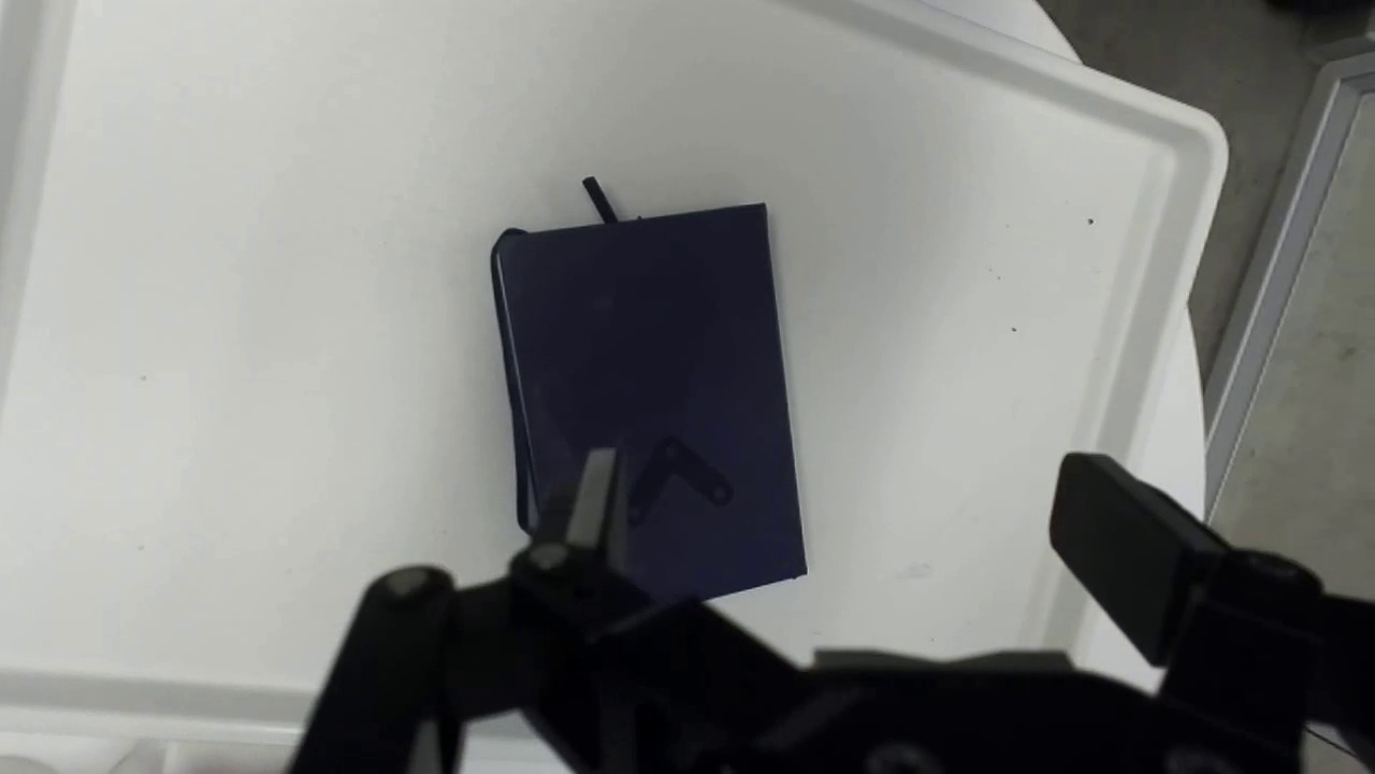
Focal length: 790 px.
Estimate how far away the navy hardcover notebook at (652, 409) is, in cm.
42.5
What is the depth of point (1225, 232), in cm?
160.5
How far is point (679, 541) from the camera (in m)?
0.428
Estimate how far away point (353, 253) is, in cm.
38.6
